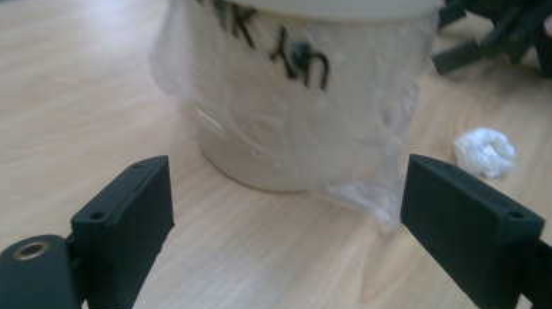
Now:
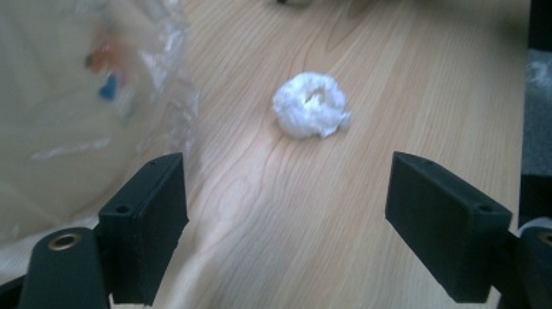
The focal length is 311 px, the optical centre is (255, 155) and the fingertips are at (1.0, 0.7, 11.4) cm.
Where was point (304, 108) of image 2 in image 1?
[483, 152]
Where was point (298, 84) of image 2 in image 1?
[479, 135]
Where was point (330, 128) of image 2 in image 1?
[494, 171]
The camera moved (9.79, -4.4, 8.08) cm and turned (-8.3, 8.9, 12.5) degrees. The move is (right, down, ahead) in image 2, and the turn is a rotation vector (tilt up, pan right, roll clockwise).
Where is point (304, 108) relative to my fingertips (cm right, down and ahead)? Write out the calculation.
In image 1: (483, 152)
Lens distortion: small
Corrected for the turn = (483, 152) rotated by (8.3, -8.9, -12.5) degrees = (410, 68)
Shift in x = 410 - 304 = 106 px
Pixels from centre = 410 - 255 = 155 px
Depth = (focal length × move right - pixels from centre × move ahead) / shift = (311 × 9.79 - 155 × 8.08) / 106 = (3044.69 - 1252.4) / 106 = 1792.29 / 106 = 16.9 cm
Right of the camera = (x - centre x) × depth / focal length = (304 - 255) × 16.9 / 311 = 2.7 cm
Down from the camera = (y - centre y) × depth / focal length = (108 - 155) × 16.9 / 311 = -2.6 cm
Offset = (right, down, depth) - fingertips = (2.7, -2.6, 16.9) - (1.0, 0.7, 11.4) = (1.7, -3.3, 5.5) cm
Is that point where the fingertips would close? no
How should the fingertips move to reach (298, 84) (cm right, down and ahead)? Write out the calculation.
In image 1: (479, 135)
Lens distortion: small
Corrected for the turn = (479, 135) rotated by (8.3, -8.9, -12.5) degrees = (405, 53)
Shift in x = 405 - 298 = 107 px
Pixels from centre = 405 - 255 = 150 px
Depth = (focal length × move right - pixels from centre × move ahead) / shift = (311 × 9.79 - 150 × 8.08) / 107 = (3044.69 - 1212) / 107 = 1832.69 / 107 = 17.1 cm
Right of the camera = (x - centre x) × depth / focal length = (298 - 255) × 17.1 / 311 = 2.4 cm
Down from the camera = (y - centre y) × depth / focal length = (84 - 155) × 17.1 / 311 = -3.9 cm
Offset = (right, down, depth) - fingertips = (2.4, -3.9, 17.1) - (1.0, 0.7, 11.4) = (1.4, -4.6, 5.7) cm
Is that point where the fingertips would close? no
